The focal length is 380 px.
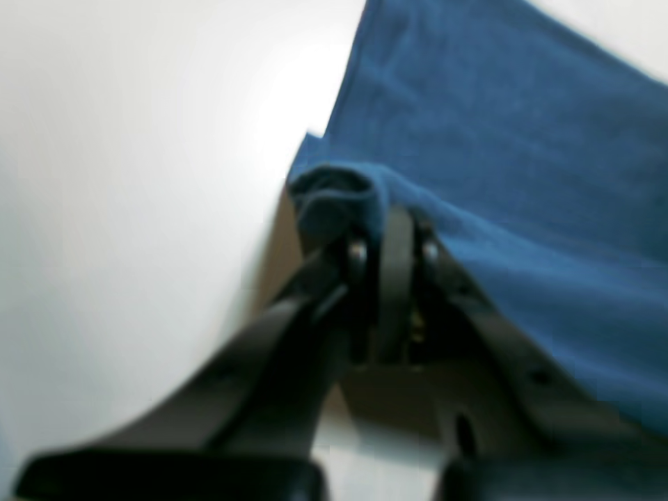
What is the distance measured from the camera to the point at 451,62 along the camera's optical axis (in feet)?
0.74

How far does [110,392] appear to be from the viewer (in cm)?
19.2

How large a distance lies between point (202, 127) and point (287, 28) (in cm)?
7.9

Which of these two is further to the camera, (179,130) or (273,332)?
(179,130)

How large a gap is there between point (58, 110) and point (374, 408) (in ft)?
0.72

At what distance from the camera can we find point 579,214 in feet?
0.74

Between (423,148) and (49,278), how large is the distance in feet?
0.65

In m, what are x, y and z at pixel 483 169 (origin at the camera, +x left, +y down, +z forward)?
(-0.091, -0.049, 0.220)

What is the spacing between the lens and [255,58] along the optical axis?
0.22 metres

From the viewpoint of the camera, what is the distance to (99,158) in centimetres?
20.2

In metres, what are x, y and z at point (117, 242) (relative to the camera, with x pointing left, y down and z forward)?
(0.105, -0.004, 0.200)

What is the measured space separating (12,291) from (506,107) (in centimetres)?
28.1

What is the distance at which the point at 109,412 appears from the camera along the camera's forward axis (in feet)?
0.63

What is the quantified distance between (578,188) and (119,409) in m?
0.29

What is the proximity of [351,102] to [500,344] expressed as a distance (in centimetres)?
18.3

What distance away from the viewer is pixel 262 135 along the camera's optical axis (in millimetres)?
216

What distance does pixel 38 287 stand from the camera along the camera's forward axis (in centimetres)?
19.3

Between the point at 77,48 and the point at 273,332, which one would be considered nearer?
the point at 273,332

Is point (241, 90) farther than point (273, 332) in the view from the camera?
Yes

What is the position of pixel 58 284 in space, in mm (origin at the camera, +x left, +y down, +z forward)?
(128, 16, 194)

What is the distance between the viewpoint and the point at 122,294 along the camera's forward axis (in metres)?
0.20
